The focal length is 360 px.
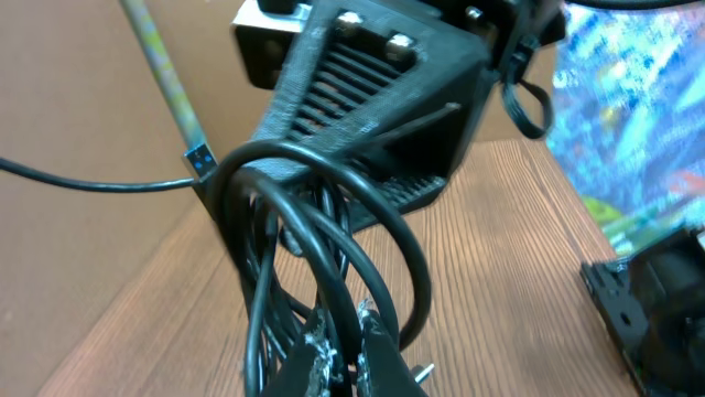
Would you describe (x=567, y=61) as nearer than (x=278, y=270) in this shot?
No

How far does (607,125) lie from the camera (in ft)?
2.531

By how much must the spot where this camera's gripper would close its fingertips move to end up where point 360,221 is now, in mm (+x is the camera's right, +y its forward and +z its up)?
(4, 49, 25)

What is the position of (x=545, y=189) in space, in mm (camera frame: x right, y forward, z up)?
(342, 634, 18)

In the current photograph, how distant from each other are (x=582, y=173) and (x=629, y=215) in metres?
0.194

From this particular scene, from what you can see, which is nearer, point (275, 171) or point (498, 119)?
point (275, 171)

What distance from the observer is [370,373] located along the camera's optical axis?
0.062 metres

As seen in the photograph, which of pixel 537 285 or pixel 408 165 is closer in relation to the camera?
pixel 408 165

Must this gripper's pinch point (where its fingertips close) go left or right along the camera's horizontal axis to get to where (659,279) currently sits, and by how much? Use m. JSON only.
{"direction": "right", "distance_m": 0.246}

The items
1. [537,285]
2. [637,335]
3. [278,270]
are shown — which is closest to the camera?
[637,335]

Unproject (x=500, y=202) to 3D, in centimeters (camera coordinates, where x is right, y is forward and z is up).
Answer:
(25.9, 62.9, -0.6)

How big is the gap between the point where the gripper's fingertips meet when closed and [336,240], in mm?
23

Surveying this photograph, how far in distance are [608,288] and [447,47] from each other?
0.445m

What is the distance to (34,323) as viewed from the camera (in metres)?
0.494

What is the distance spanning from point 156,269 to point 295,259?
0.893 feet

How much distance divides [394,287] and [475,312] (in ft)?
0.379

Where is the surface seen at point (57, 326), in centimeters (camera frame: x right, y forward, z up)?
(-43.6, 52.2, -18.8)

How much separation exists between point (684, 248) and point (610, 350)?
0.169 meters

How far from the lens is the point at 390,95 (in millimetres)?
104

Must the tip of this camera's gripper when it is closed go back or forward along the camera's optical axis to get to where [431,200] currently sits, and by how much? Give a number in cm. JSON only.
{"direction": "forward", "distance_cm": 6.8}

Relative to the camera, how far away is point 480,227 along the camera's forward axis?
587mm

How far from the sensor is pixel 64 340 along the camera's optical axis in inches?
20.89

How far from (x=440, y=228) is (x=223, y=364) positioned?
38.3 cm

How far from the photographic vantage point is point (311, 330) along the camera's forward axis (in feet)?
0.257

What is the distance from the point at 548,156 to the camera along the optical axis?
2.353 feet

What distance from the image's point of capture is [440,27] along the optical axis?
0.356 ft

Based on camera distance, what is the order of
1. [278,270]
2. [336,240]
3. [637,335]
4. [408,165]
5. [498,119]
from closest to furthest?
[336,240]
[408,165]
[637,335]
[278,270]
[498,119]
